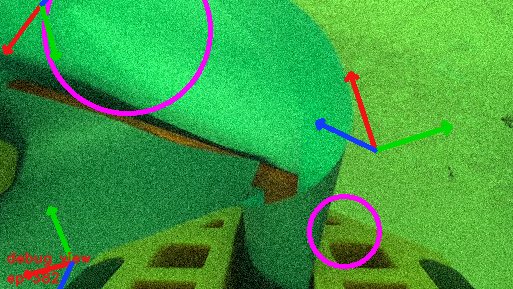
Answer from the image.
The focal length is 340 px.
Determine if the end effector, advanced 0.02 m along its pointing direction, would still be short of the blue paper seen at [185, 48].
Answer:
Yep.
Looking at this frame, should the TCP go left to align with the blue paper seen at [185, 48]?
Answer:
Yep.
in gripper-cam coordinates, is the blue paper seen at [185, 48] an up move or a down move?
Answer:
Up.
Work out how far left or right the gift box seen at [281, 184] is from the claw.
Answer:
0.003 m to the right.
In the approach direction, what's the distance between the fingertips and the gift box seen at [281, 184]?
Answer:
0.022 m.
